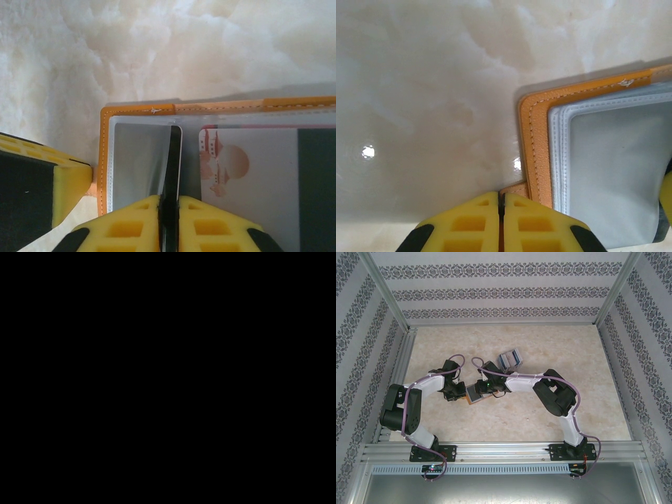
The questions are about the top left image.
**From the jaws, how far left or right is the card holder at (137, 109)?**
Left 0.018m

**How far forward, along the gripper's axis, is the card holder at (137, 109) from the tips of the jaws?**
0.043m

